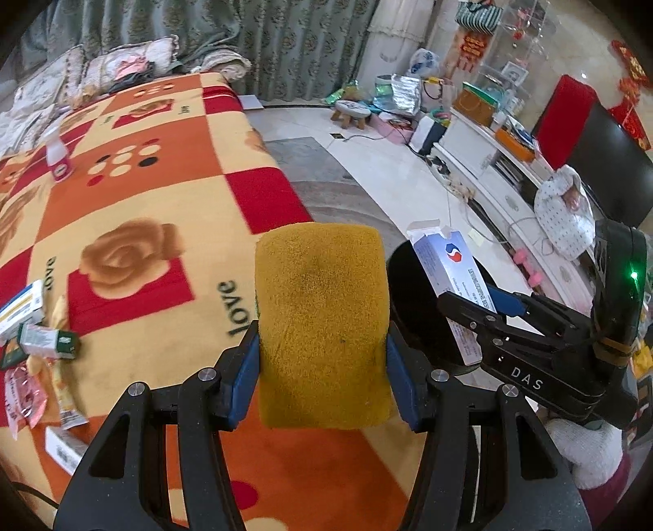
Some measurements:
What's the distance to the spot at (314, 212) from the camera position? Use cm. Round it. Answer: 106
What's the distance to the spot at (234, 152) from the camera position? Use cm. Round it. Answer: 37
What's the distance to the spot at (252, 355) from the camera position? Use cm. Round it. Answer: 10
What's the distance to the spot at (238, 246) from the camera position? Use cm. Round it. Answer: 26
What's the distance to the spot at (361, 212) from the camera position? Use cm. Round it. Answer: 113
